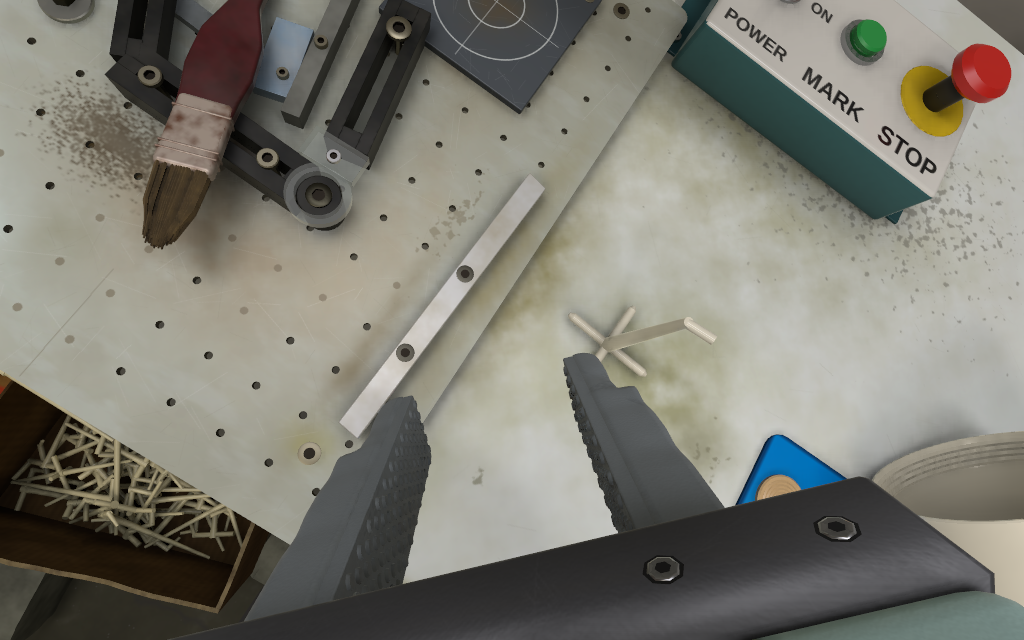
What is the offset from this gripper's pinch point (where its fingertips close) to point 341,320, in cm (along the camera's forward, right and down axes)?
(12.7, -9.3, -3.0)

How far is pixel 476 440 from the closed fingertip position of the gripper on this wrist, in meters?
0.15

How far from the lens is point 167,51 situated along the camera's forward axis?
30.1cm

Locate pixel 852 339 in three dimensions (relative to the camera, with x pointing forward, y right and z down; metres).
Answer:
(0.394, 0.250, 0.014)

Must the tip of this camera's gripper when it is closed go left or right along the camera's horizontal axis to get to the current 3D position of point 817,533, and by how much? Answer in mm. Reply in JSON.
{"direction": "right", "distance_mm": 41}

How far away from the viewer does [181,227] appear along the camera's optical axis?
261 mm

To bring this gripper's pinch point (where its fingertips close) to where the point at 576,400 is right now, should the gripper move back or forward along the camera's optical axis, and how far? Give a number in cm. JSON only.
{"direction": "back", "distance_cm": 3.5}

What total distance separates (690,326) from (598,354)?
0.10 meters

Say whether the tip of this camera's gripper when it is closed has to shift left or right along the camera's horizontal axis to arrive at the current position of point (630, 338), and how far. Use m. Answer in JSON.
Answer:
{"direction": "right", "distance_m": 0.073}

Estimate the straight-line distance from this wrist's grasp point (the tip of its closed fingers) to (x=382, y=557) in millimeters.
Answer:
75

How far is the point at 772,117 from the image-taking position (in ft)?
1.26

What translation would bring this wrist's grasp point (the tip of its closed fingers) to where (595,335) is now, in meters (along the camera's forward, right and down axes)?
(0.162, 0.059, -0.020)

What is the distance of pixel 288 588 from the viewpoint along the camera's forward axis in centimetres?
9.4

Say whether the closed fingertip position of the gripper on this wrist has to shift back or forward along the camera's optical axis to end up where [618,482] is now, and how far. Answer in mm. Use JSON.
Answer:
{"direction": "back", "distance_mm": 81}

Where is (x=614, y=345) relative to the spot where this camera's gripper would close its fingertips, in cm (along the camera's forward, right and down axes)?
(14.6, 6.8, -1.4)

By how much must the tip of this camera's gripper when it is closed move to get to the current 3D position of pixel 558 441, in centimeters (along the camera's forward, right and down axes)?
(15.3, 3.5, 4.6)

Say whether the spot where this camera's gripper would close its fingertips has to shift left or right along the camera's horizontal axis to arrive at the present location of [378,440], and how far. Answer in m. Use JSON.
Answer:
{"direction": "left", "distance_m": 0.031}

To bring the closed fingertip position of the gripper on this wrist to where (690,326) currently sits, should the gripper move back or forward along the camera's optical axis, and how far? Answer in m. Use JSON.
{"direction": "forward", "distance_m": 0.068}
